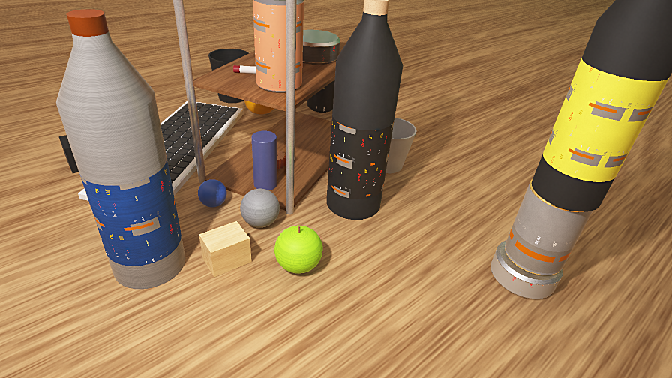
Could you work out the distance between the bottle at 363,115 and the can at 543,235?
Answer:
Roughly 10.4 inches
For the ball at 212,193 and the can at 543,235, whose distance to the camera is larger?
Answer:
The ball
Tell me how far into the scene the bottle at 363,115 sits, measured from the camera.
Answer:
Roughly 22.0 inches
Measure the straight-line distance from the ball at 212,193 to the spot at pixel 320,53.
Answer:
Roughly 11.1 inches
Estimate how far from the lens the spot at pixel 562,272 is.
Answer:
Roughly 21.7 inches
